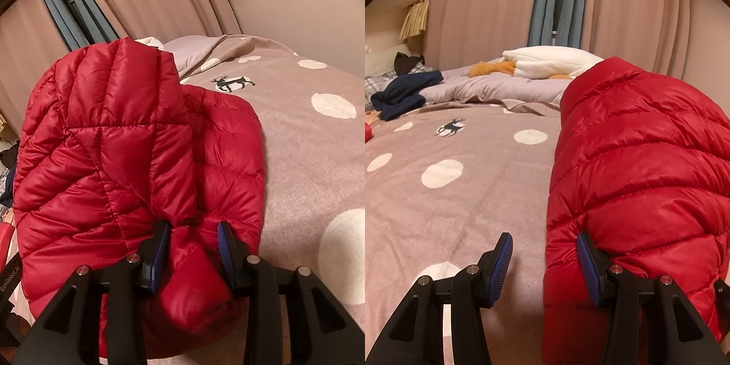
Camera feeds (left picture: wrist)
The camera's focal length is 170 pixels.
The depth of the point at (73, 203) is 9cm.
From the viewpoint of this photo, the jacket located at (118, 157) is 10cm away.
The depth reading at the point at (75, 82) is 8cm.
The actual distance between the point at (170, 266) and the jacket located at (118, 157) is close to 7cm.
